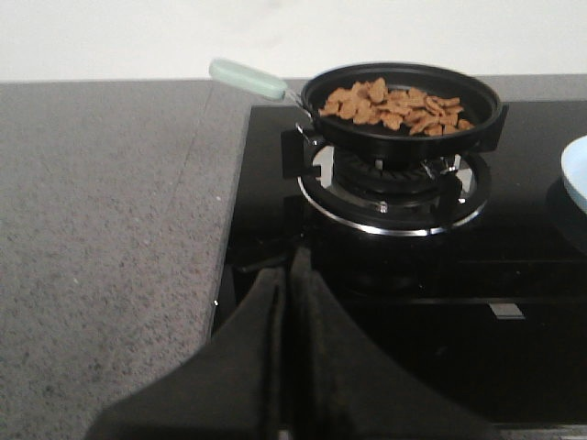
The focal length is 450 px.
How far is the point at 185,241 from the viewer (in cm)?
37.3

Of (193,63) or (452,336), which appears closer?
(452,336)

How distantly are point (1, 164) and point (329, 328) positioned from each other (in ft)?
1.64

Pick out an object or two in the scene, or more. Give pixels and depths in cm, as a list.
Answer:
- black frying pan [404,127]: 38.1 cm
- pale green handle [248,79]: 35.8 cm
- meat [394,105]: 39.7 cm

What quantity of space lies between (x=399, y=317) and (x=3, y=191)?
0.38 m

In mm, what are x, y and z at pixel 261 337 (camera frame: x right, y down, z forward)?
(-6, 25, 82)

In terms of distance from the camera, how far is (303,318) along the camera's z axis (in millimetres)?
101

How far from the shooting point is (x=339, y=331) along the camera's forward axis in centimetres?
8.7

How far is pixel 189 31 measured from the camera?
0.62m

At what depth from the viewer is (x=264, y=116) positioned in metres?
0.55

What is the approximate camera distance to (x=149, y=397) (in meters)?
0.06

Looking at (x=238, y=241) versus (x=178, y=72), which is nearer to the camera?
(x=238, y=241)

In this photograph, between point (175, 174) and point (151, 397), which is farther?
point (175, 174)

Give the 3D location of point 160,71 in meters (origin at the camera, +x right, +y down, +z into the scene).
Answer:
(-0.193, -0.185, 0.654)

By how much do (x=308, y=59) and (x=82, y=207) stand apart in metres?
0.38

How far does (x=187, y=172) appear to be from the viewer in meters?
0.46

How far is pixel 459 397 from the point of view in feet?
0.85

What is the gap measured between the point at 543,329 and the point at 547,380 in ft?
0.13
